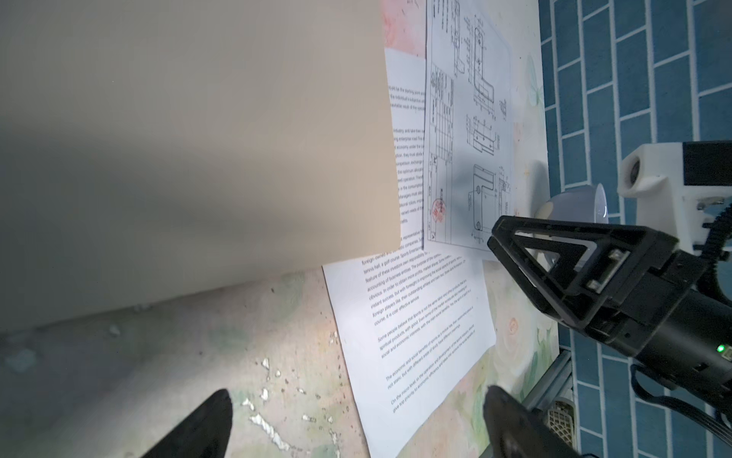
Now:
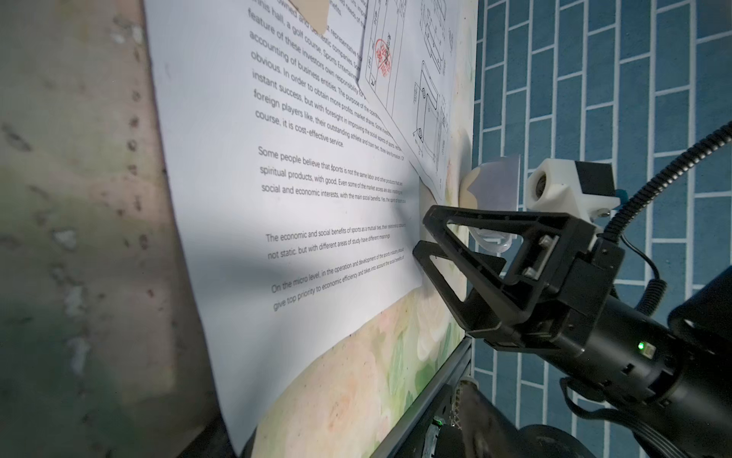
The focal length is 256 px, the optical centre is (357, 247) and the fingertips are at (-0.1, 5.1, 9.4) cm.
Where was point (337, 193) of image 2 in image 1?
[419, 327]
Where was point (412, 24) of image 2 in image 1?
[459, 154]
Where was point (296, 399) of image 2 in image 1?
[410, 453]
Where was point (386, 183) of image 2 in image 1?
[452, 291]
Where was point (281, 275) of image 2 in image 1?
[395, 393]
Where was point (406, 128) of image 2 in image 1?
[464, 237]
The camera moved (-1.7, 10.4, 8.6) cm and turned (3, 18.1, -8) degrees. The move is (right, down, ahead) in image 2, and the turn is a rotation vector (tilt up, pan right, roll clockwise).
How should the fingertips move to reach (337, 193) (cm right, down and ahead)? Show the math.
Same point in image 1: (419, 327)
Lens distortion: small, but non-square pixels can throw off triangulation
Depth by eye ≈ 13.4 cm
Right of the camera = (x − centre x) × depth ÷ focal length = (337 − 357) × 13.4 ÷ 256 = -1.0 cm
Down from the camera = (y − centre y) × depth ÷ focal length = (193 − 247) × 13.4 ÷ 256 = -2.8 cm
From the fingertips = (right, down, depth) − fingertips = (-1.0, -2.8, 13.4) − (-0.1, 5.1, 9.4) = (-0.9, -7.9, 4.0) cm
Between the fingers? no
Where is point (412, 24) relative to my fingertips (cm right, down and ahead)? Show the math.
Same point in image 1: (459, 154)
Lens distortion: small
With the camera's turn undone = (459, 154) rotated by (-3, -18.1, 8) degrees = (382, 184)
Disparity in y = 184 − 24 = 160 px
Pixels from centre = 184 − 247 = -63 px
Depth = (focal length × move down − pixels from centre × move ahead) ÷ disparity = (256 × 10.4 − (-63) × 8.6) ÷ 160 = (2662.4 − (-541.8)) ÷ 160 = 3204.2 ÷ 160 = 20.0 cm
Right of the camera ≈ 4.4 cm
Down from the camera ≈ -16.4 cm
From the fingertips = (right, down, depth) − fingertips = (4.4, -16.4, 20.0) − (-0.1, 5.1, 9.4) = (4.5, -21.5, 10.6) cm
Between the fingers? no
